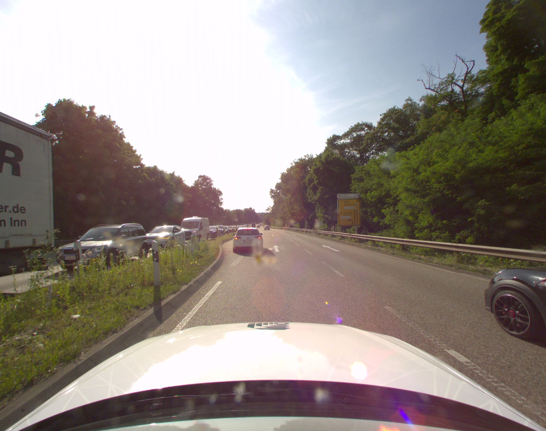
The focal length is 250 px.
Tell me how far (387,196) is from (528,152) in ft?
42.5

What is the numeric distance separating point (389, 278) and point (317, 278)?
2027 mm

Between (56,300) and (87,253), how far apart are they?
5.07 m

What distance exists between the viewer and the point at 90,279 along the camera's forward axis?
5209mm

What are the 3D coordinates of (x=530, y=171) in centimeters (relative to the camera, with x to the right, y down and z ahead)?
(1148, -192, 1185)

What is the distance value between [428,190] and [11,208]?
56.7 feet

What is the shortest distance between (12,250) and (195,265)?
4.53m

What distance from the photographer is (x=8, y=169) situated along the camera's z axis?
5.46 meters

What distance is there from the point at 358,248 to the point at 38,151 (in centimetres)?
1544

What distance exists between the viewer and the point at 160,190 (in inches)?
2017

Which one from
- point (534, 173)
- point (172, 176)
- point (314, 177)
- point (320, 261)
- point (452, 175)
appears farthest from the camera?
point (172, 176)

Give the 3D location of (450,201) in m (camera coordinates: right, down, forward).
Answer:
(9.43, -0.70, 13.86)

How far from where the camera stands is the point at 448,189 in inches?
550

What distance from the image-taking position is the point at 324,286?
6.30m

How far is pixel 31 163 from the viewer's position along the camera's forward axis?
6.05 m

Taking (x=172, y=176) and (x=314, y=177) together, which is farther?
(x=172, y=176)

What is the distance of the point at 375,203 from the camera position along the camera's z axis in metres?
27.7

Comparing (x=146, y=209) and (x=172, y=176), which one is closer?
(x=146, y=209)

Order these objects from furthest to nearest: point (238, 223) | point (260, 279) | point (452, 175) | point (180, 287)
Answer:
point (238, 223) > point (452, 175) > point (260, 279) > point (180, 287)

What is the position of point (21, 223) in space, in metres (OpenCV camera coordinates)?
(-5.80, 0.20, 5.67)

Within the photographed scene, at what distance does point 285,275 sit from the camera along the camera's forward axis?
764cm

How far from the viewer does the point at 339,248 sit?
16312 mm

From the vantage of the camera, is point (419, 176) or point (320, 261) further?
point (419, 176)
